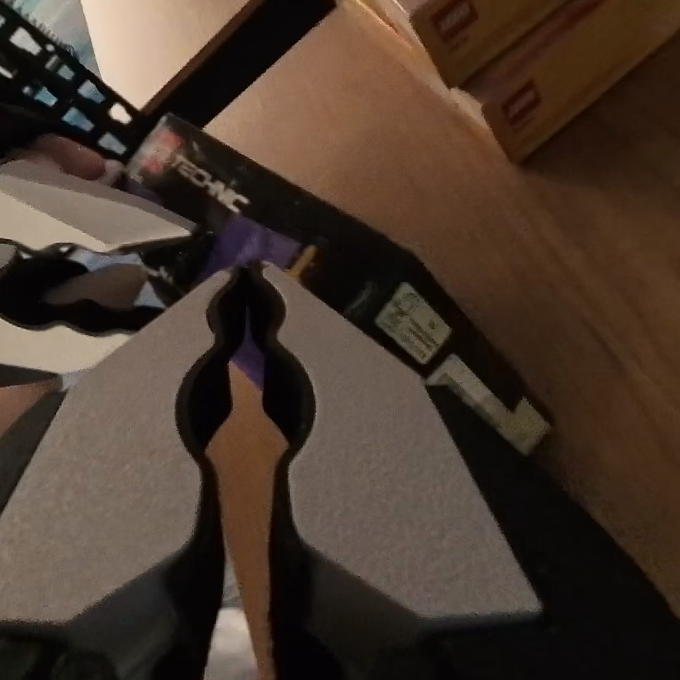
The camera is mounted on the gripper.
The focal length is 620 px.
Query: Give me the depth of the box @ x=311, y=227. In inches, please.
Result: The camera is 6.3 in from the box @ x=311, y=227.
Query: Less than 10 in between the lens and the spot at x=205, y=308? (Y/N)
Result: Y.
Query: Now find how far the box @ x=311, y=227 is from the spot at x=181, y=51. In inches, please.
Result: approx 16.0 in
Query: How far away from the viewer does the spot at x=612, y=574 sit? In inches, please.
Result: 2.9 in, roughly.
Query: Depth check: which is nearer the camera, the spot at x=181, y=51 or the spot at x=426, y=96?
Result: the spot at x=426, y=96
